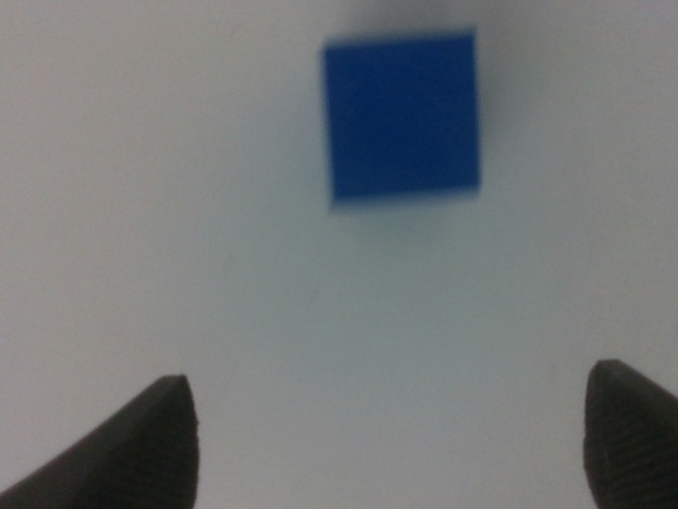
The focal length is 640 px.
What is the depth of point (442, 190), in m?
0.202
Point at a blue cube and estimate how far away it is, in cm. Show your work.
Position in the image: (399, 116)
Endpoints: (398, 37), (407, 200)
Apparent span = sqrt((407 - 398)**2 + (200 - 37)**2) = 163 px
Real span ~ 4.9 cm
Distance from the camera = focal length * real span / apparent span = 640 * 4.9 / 163 = 19.2 cm
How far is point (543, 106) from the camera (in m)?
0.252
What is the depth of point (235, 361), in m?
0.259
